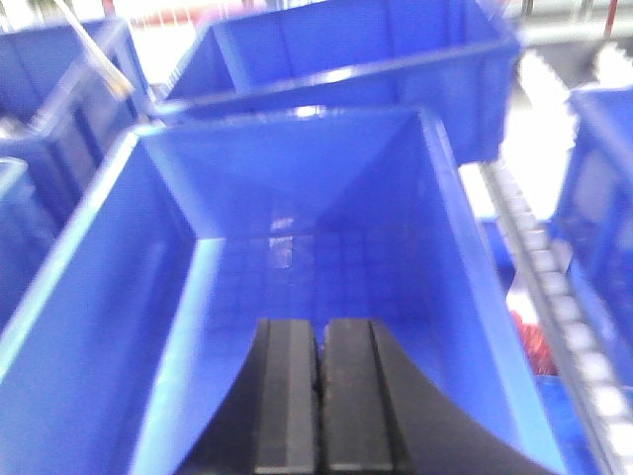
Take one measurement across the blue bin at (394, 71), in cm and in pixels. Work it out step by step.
Physical size ≈ 47.5 cm
Edges: (195, 44), (509, 87)
Apparent size = √((509 - 195)² + (87 - 44)²) = 317 px
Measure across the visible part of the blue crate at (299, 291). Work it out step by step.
Physical size ≈ 34.8 cm
Edges: (28, 293), (501, 290)
Apparent size = √((501 - 28)² + (293 - 290)²) = 473 px
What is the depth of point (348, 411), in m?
0.08
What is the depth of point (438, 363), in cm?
46.0
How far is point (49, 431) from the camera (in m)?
0.36
